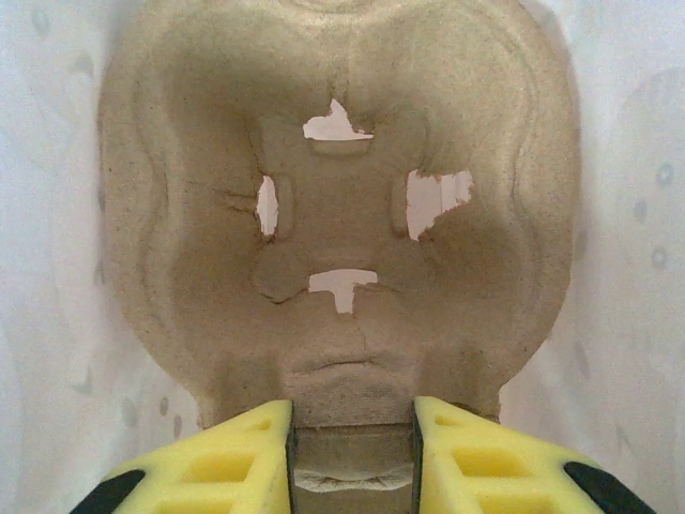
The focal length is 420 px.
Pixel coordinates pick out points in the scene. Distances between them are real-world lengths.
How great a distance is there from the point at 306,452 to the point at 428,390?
31 mm

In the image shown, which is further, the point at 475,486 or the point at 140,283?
the point at 140,283

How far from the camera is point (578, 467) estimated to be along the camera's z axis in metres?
0.061

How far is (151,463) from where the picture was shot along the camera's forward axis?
66 mm

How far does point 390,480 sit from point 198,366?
0.052 meters

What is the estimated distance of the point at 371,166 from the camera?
0.124 meters

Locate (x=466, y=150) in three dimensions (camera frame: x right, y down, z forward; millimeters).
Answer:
(31, -27, 106)

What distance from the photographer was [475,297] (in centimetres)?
10.6

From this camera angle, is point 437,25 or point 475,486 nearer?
point 475,486

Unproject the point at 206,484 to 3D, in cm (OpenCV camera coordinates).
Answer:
(-2.0, 3.3, 6.0)

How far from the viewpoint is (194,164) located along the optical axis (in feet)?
0.331

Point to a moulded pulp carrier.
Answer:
(343, 214)

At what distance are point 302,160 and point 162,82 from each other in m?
0.042

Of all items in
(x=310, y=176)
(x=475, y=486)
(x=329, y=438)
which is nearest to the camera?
(x=475, y=486)

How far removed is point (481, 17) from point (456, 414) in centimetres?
8.4

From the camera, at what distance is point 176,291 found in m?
0.099

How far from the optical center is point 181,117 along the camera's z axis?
99 millimetres

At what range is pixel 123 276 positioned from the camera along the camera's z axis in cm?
9.5
